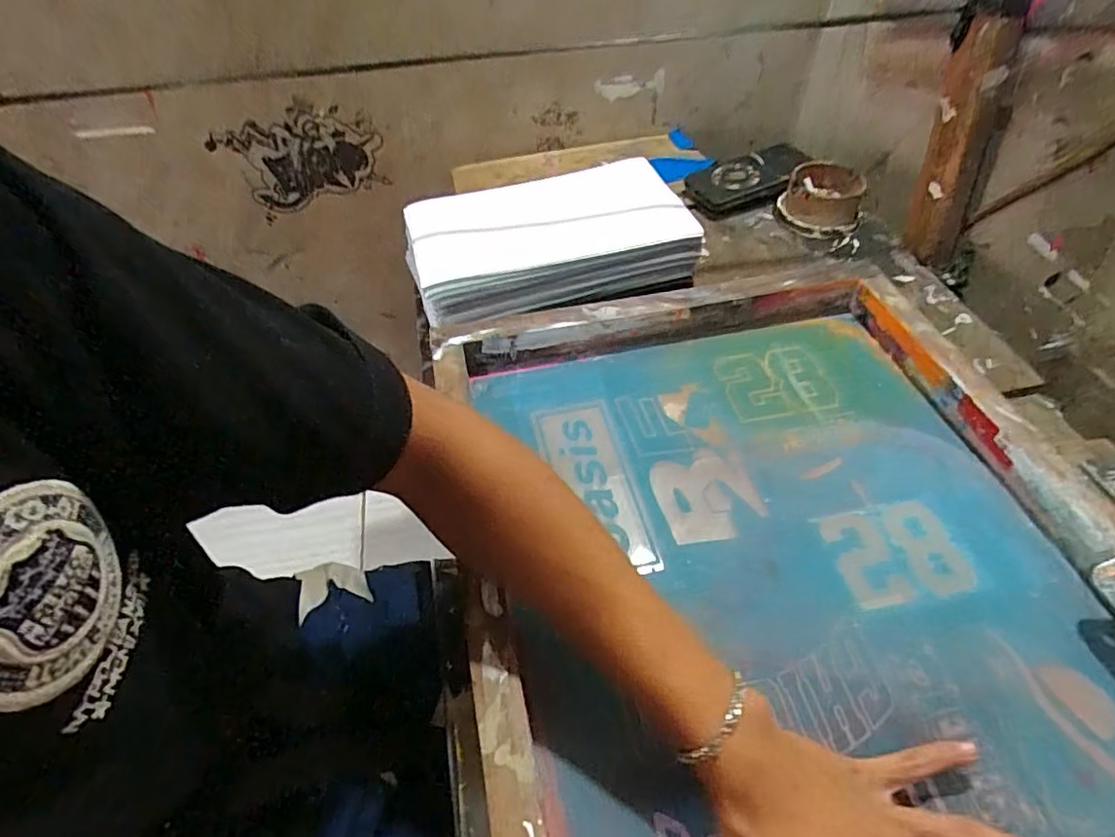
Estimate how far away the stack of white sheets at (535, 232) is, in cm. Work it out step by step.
Endpoints: (411, 274), (696, 217)
Physical size: about 30.9 cm
Size in the image = sqrt((696 - 411)^2 + (274 - 217)^2) = 291 px
Focal length: about 590 px
Distance = focal length * physical size / size in the image = 590 * 30.9 / 291 = 62.6 cm
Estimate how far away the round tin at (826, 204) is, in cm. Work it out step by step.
Endpoints: (776, 200), (862, 199)
Physical size: about 10.3 cm
Size in the image = sqrt((862 - 776)^2 + (200 - 199)^2) = 86 px
Distance = focal length * physical size / size in the image = 590 * 10.3 / 86 = 70.7 cm
